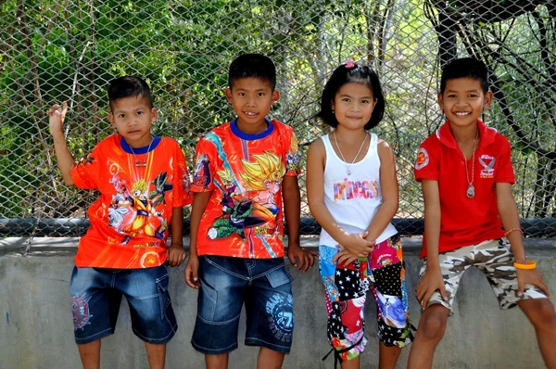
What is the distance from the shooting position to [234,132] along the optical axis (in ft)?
11.8

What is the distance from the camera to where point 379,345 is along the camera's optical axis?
3695 mm

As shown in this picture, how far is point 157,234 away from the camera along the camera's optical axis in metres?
3.58

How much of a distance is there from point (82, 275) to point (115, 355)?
2.16 ft

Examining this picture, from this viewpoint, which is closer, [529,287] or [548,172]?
[529,287]

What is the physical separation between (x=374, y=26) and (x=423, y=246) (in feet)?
3.95

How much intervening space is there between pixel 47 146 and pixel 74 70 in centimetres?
46

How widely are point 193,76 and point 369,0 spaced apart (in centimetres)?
104

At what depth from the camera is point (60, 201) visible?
13.8 ft

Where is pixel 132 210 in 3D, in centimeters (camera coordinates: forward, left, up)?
(354, 71, -13)

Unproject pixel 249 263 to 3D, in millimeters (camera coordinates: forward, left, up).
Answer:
(3475, 134, -377)

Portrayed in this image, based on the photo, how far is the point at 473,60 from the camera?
3602mm

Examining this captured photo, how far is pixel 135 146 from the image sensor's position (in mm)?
3629

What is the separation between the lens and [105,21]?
4.03 m

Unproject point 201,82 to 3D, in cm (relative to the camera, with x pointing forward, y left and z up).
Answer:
(406, 43, 56)

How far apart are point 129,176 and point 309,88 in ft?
3.69

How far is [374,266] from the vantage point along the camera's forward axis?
346cm

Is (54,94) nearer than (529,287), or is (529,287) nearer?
(529,287)

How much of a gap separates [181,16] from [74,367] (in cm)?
199

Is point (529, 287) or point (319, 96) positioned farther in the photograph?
point (319, 96)

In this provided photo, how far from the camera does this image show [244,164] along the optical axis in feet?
11.6
